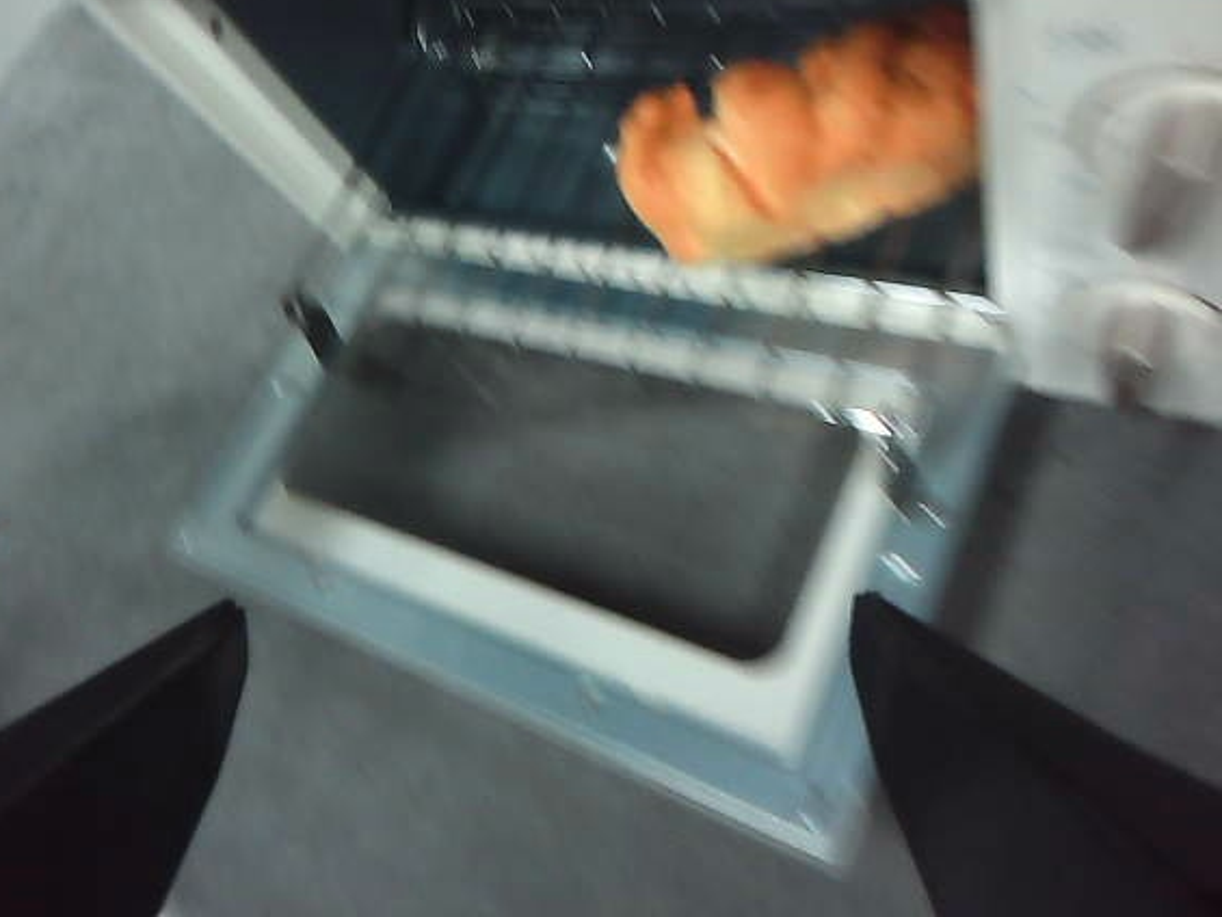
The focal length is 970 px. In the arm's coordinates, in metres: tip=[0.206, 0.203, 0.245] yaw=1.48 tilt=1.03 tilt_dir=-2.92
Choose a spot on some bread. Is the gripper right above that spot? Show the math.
Bread: at (812, 137)
Spot straight below the gripper: (889, 869)
Gap right in the picture: about 0.034 m (measured parallel to the ground, though from here the point appears left of the landing spot)
Gap up in the picture: about 0.166 m
Picture right, in the arm's axes = (cos(yaw), sin(yaw)) = (cos(1.48), sin(1.48)) = (0.091, 0.996)
Picture up, in the arm's axes = (-sin(yaw), cos(yaw)) = (-0.996, 0.091)
Move = gap right * picture right + gap up * picture up = 0.034 * (0.091, 0.996) + 0.166 * (-0.996, 0.091) = (-0.162, 0.049) m
New position = tip + move = (0.206, 0.203) + (-0.162, 0.049) = (0.044, 0.252) m
Distance to move = sqrt((-0.162)^2 + 0.049^2) = 0.169 m
Lined up (within 0.02 m)? 0.169 >= 0.02, so no
